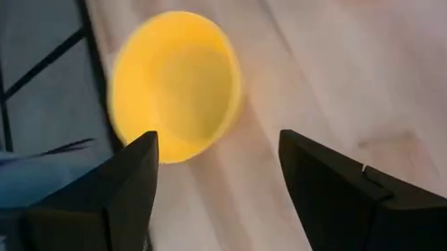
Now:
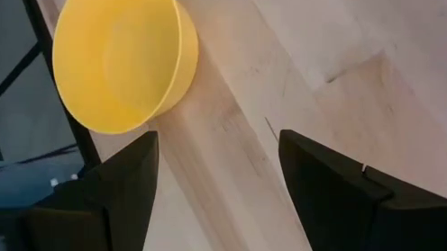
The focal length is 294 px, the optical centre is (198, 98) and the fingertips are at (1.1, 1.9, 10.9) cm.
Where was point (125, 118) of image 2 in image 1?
[170, 148]
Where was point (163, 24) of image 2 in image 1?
[215, 70]
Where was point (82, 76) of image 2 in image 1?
[135, 108]
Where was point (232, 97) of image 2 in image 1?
[267, 144]
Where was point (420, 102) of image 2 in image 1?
[443, 181]
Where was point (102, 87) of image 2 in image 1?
[150, 118]
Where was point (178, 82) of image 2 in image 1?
[226, 126]
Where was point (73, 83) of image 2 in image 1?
[127, 113]
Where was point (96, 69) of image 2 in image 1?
[147, 102]
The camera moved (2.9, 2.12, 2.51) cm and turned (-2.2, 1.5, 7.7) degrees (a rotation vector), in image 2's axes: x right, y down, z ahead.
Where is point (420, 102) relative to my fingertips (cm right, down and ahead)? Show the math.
In image 1: (443, 181)
Lens distortion: small
With the camera's turn undone = (443, 181) rotated by (2.2, -1.5, -7.7) degrees = (436, 135)
Shift in y = 135 - 102 = 33 px
Pixels from centre = 135 - 98 = 37 px
Depth = (focal length · move down - pixels from centre · move ahead) / shift = (294 · 2.12 - 37 · 2.51) / 33 = (623.28 - 92.87) / 33 = 530.41 / 33 = 16.1 cm
Right of the camera ≈ 12.4 cm
Down from the camera ≈ 0.2 cm
From the fingertips = (right, down, depth) - fingertips = (12.4, 0.2, 16.1) - (1.1, 1.9, 10.9) = (11.3, -1.7, 5.2) cm
If I closed now, would that point be between the fingertips? no
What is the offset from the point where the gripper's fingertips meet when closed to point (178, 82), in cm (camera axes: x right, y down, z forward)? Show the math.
In image 1: (226, 126)
Lens distortion: small
With the camera's turn undone = (226, 126) rotated by (2.2, -1.5, -7.7) degrees = (221, 111)
Shift in x = 221 - 178 = 43 px
Pixels from centre = 221 - 198 = 23 px
Depth = (focal length · move right - pixels from centre · move ahead) / shift = (294 · 2.9 - 23 · 2.51) / 43 = (852.6 - 57.73) / 43 = 794.87 / 43 = 18.5 cm
Right of the camera = (x - centre x) · depth / focal length = (178 - 198) · 18.5 / 294 = -1.3 cm
Down from the camera = (y - centre y) · depth / focal length = (82 - 98) · 18.5 / 294 = -1.0 cm
From the fingertips = (right, down, depth) - fingertips = (-1.3, -1.0, 18.5) - (1.1, 1.9, 10.9) = (-2.4, -2.9, 7.6) cm
If I closed now, would that point be between the fingertips? no
